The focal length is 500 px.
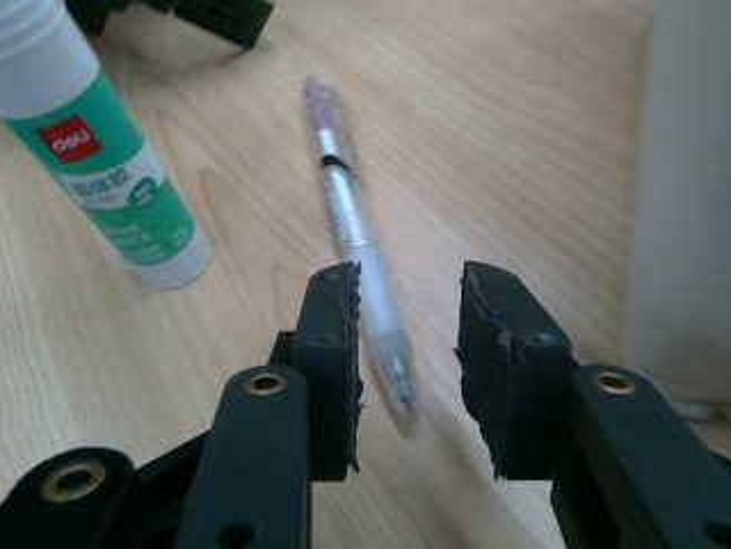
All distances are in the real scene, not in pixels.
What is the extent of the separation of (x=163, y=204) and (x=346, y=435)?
0.095 meters

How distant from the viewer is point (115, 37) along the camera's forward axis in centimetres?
25.9

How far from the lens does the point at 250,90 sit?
0.219m

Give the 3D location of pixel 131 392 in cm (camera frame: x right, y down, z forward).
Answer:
(-6.8, 3.4, 14.5)

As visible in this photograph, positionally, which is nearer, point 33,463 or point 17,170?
point 33,463

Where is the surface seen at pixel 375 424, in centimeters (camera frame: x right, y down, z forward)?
(0.3, 4.0, 13.2)

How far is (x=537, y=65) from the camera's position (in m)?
0.206

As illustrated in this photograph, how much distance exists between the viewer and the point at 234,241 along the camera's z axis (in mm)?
172

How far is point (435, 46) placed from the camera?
22.1 cm

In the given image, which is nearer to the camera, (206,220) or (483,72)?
(206,220)

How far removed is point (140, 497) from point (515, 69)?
0.671 feet

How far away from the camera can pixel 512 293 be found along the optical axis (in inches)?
3.48

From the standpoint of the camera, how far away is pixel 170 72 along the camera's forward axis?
0.771 ft

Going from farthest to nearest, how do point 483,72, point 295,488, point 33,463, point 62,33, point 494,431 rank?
point 483,72, point 33,463, point 62,33, point 494,431, point 295,488

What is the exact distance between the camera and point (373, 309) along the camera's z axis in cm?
14.6

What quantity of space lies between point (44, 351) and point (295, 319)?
8.1 centimetres

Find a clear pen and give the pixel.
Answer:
(355, 229)

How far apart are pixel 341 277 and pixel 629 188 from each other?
120 millimetres
